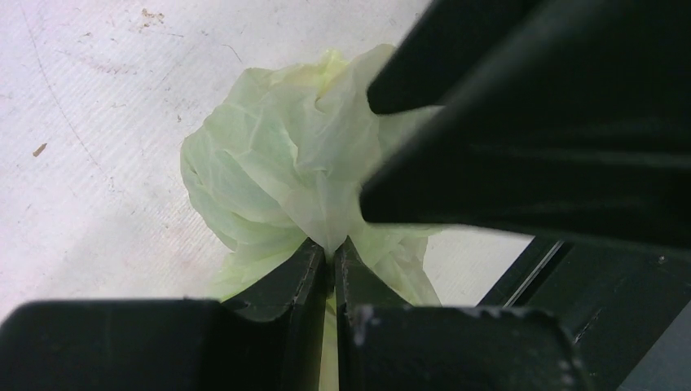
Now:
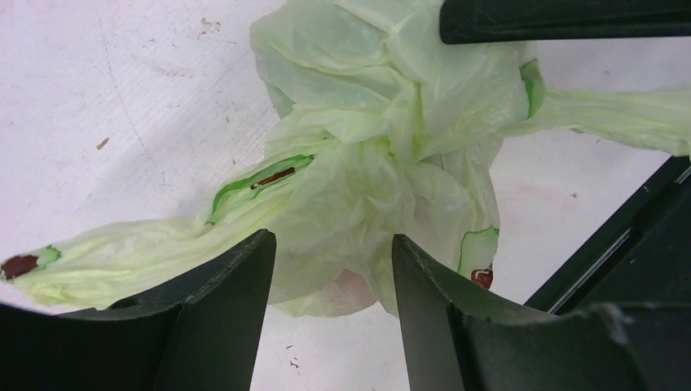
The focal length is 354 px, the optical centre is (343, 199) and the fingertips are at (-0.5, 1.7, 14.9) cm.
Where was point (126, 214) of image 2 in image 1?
[73, 225]
